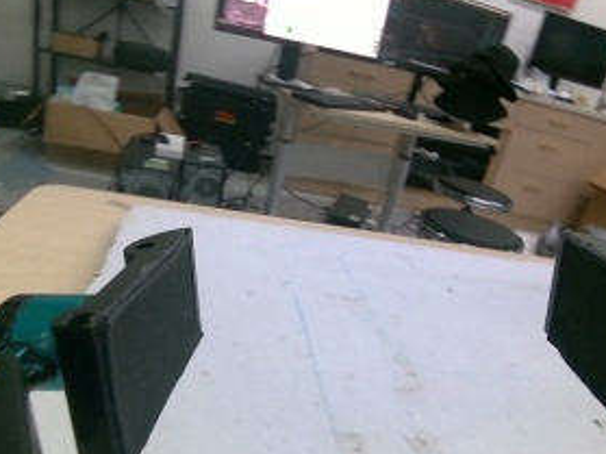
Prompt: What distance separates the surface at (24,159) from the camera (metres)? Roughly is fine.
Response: 2.4

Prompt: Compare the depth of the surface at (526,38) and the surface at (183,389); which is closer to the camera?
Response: surface at (183,389)

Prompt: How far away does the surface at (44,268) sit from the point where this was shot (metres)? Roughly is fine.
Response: 0.3

